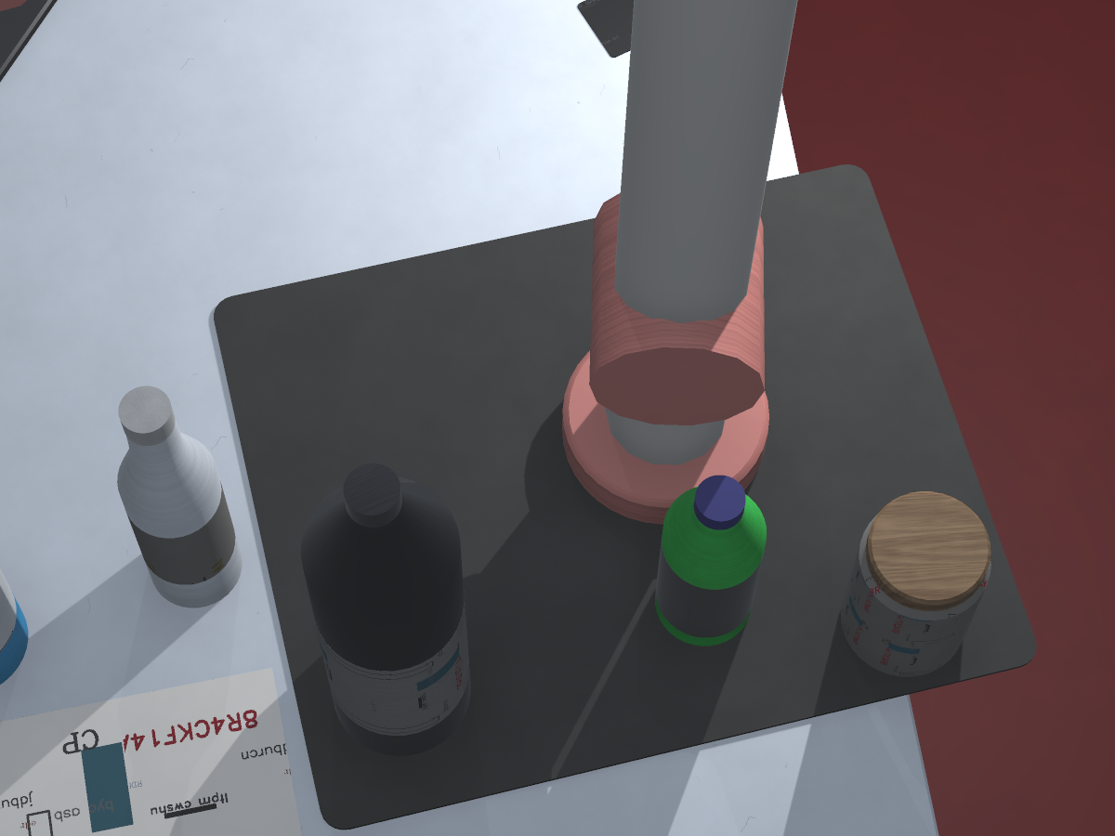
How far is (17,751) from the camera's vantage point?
1528 millimetres

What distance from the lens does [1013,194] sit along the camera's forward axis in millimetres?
2492

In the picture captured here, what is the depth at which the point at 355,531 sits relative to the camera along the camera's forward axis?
1.284 meters

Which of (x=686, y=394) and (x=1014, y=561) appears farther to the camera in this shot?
(x=1014, y=561)

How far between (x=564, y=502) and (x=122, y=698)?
1.028ft

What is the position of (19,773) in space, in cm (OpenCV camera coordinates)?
(-33.8, 22.3, 152.2)

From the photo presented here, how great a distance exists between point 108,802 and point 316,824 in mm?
131

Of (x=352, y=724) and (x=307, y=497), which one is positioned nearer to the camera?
(x=352, y=724)

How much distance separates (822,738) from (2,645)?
1.702ft

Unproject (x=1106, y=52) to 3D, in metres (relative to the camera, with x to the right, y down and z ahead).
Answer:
(0.582, -0.388, 2.570)

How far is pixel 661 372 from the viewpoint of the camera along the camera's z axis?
4.665 ft

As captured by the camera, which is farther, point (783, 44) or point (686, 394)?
point (686, 394)

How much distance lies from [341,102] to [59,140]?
0.203 metres

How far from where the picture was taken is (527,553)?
62.50 inches

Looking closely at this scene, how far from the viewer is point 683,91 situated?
1.192 metres

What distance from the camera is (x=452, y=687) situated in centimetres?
146.5

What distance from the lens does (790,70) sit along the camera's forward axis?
2557 mm
